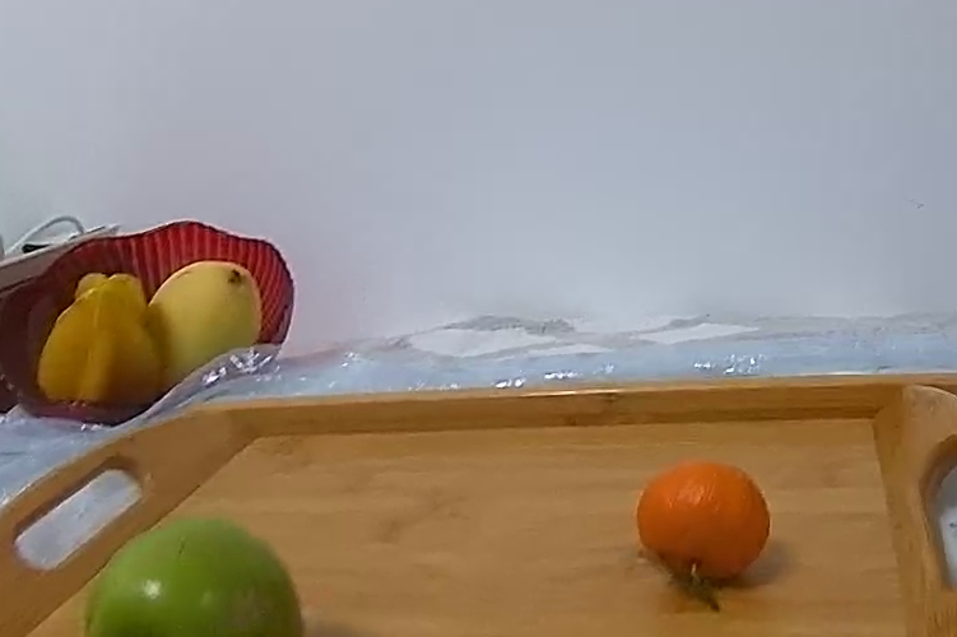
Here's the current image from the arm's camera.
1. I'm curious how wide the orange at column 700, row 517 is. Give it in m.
Just about 0.039 meters.
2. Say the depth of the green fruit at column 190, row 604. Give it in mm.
Looks like 228 millimeters.
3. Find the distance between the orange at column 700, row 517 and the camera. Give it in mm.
That's 273 millimeters.
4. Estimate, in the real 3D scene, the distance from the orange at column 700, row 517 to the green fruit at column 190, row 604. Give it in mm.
The distance is about 144 millimeters.
